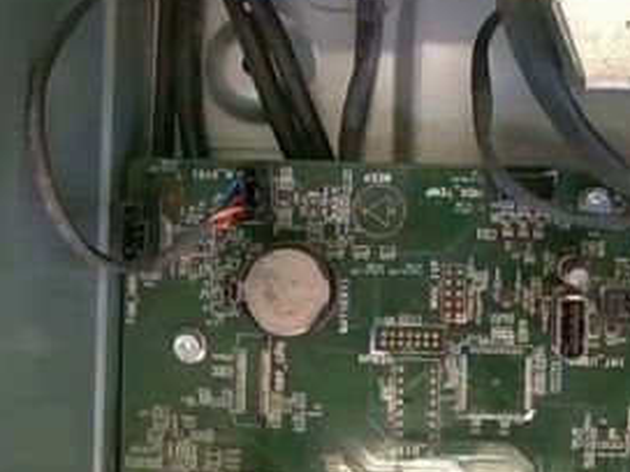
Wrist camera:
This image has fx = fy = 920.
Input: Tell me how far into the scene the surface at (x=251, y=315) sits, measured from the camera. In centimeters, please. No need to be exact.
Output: 22 centimeters, roughly.
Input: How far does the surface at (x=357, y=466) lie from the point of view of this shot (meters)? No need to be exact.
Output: About 0.22 meters from the camera.
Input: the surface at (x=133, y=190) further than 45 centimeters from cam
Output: no
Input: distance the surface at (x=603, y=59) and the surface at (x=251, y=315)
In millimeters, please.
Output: Straight line: 114 millimeters.
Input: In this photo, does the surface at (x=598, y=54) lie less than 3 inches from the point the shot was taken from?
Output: no
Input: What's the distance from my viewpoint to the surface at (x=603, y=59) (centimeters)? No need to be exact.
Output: Maybe 13 centimeters.
